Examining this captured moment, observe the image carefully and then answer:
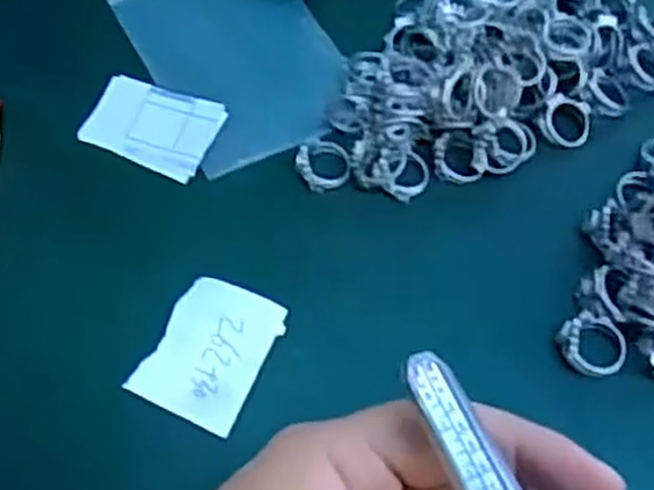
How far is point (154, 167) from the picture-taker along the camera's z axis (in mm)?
341

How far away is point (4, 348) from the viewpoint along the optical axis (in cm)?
30.2

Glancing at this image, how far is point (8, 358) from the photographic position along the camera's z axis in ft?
0.984

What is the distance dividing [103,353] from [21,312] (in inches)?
1.41

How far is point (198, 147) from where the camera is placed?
345 mm

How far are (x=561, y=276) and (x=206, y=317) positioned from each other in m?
0.133

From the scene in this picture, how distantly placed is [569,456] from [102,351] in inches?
6.71

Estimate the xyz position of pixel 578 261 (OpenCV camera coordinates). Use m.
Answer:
(0.094, 0.006, 0.334)

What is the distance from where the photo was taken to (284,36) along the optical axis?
38.1 cm

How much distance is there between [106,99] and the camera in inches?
14.04

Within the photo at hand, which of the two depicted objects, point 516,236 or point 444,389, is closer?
point 444,389

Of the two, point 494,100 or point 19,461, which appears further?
point 494,100

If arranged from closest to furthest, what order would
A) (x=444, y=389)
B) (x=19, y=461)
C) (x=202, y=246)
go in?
(x=444, y=389), (x=19, y=461), (x=202, y=246)

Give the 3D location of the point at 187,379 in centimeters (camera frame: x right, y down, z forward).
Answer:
(-4.9, 4.7, 29.6)

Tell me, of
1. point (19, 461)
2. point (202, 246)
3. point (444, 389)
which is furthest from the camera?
point (202, 246)

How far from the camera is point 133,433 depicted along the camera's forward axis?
0.947 ft

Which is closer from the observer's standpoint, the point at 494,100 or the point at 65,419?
the point at 65,419

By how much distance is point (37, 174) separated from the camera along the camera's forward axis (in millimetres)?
339

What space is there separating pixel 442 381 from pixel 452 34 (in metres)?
0.187

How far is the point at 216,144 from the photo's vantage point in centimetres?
34.6

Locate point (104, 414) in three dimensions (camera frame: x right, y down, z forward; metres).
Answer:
(-0.078, 0.060, 0.294)

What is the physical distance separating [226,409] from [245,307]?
0.127 ft

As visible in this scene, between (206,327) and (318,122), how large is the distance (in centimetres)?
10.1
